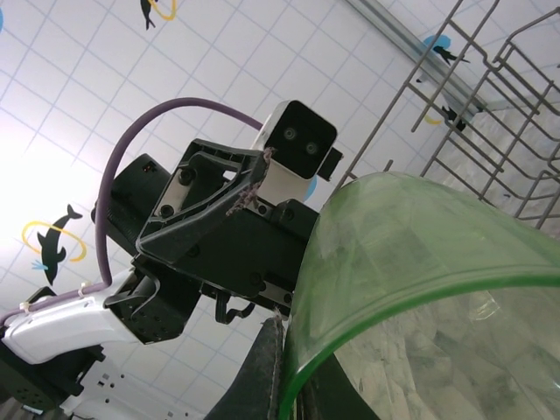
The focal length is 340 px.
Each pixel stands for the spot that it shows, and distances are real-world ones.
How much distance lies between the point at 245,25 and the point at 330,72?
198mm

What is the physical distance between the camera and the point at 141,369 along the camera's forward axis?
2.662 feet

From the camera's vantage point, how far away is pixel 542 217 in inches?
15.82

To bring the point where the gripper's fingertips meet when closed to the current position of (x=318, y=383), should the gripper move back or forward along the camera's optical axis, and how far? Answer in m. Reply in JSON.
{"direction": "back", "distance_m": 0.032}

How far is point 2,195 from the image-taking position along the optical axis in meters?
0.71

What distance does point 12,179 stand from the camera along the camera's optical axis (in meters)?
0.71

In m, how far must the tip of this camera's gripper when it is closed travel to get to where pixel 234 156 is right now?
0.09

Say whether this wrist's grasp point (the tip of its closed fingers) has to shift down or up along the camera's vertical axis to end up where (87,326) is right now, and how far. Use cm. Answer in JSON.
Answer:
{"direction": "down", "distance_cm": 8.1}

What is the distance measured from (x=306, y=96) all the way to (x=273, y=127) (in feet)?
1.80

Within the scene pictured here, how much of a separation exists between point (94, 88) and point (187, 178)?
65.6cm

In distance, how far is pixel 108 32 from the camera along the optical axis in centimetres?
67.1

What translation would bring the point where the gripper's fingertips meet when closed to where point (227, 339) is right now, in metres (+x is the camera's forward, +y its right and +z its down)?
(0.729, -0.138, 0.275)

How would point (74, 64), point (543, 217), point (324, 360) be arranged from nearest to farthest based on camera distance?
point (324, 360), point (543, 217), point (74, 64)

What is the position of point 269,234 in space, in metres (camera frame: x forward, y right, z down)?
(0.203, -0.008, 0.014)

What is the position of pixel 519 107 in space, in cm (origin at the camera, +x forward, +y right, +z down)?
(60.1, 41.9, -18.4)

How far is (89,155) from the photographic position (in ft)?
2.35

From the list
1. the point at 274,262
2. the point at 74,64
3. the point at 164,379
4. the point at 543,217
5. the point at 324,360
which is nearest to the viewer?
the point at 324,360

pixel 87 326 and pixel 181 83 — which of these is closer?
pixel 87 326

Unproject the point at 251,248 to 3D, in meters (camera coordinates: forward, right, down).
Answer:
(0.197, -0.018, 0.022)

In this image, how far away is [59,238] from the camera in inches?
29.29

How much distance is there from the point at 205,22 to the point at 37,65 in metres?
0.34

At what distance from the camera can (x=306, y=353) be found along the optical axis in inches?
2.56

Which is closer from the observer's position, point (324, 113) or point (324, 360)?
point (324, 360)

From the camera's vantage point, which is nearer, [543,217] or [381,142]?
[543,217]

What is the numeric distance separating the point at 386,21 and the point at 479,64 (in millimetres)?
200

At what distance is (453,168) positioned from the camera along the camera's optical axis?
660mm
